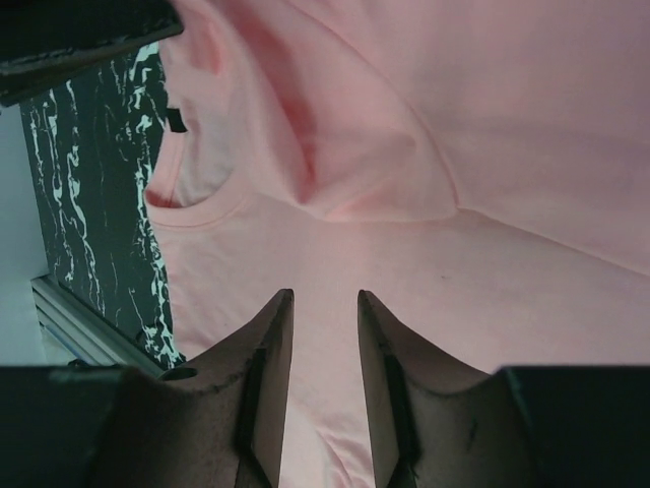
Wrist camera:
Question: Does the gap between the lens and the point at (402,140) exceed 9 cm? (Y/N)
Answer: Y

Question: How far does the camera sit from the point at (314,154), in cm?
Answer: 20.5 cm

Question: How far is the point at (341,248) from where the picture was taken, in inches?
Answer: 8.6 in

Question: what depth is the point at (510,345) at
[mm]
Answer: 179 mm

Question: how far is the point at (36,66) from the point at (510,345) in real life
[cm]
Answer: 21.7 cm

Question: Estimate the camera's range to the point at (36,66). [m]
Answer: 0.137 m

